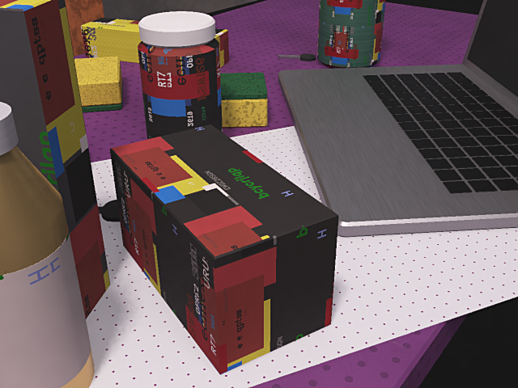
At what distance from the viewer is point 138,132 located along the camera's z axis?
56.2 cm

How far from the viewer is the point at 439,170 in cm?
46.4

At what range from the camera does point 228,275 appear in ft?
0.895

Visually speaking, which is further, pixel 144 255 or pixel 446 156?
pixel 446 156

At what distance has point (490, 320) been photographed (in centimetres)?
133.8

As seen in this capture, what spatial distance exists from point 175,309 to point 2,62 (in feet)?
0.511

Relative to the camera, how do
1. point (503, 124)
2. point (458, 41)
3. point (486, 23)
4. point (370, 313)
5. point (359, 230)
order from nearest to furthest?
point (370, 313)
point (359, 230)
point (503, 124)
point (486, 23)
point (458, 41)

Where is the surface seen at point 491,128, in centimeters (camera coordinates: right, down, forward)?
(20.7, -5.9, 53.4)

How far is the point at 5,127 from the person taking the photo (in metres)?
0.227

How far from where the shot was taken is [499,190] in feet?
1.436

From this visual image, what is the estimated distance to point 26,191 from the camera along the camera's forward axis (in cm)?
23.6

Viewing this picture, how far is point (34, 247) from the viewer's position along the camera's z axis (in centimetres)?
23.8

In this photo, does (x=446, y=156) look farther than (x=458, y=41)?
No

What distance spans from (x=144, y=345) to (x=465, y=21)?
793mm

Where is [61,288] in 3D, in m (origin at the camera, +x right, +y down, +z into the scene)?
(-0.085, 0.040, 0.257)

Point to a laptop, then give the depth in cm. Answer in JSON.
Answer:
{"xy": [417, 137], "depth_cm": 51.8}

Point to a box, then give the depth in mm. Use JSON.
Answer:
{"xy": [226, 242], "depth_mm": 274}

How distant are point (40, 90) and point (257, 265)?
0.413ft

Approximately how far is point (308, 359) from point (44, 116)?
0.176 m
